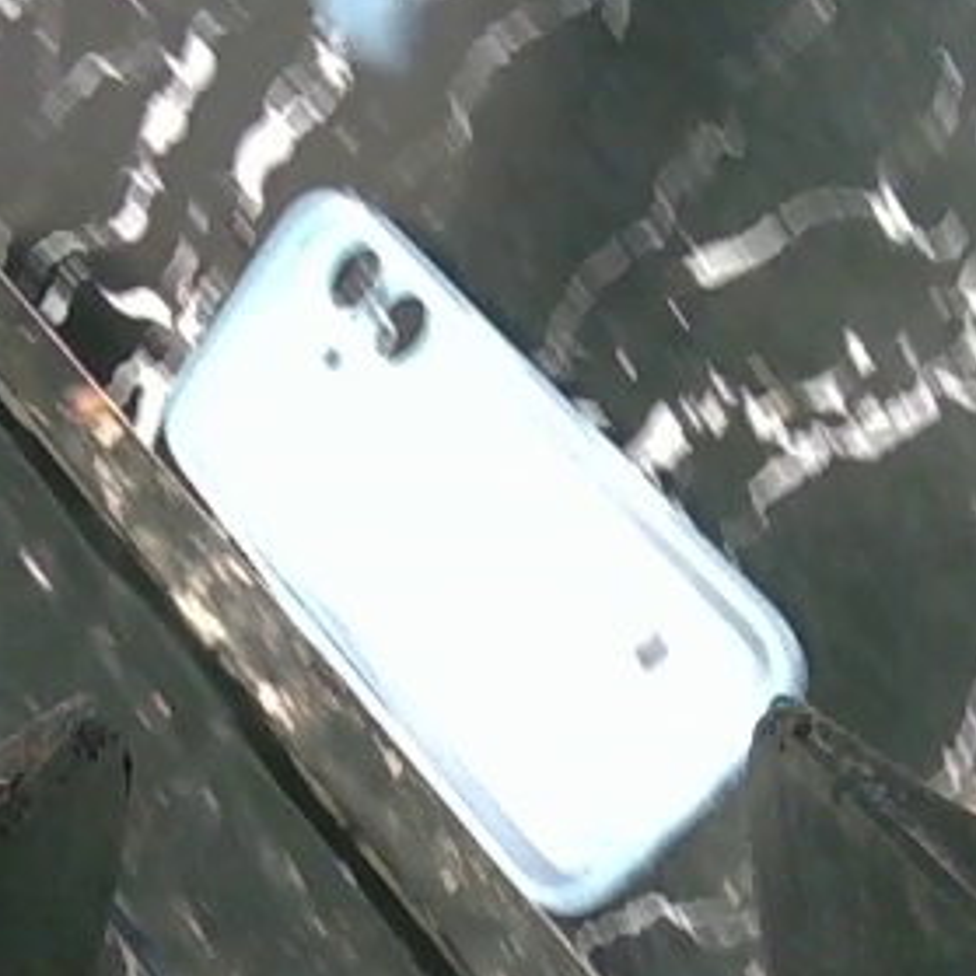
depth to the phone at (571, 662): 10.9 in.
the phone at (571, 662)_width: 3.0 in.
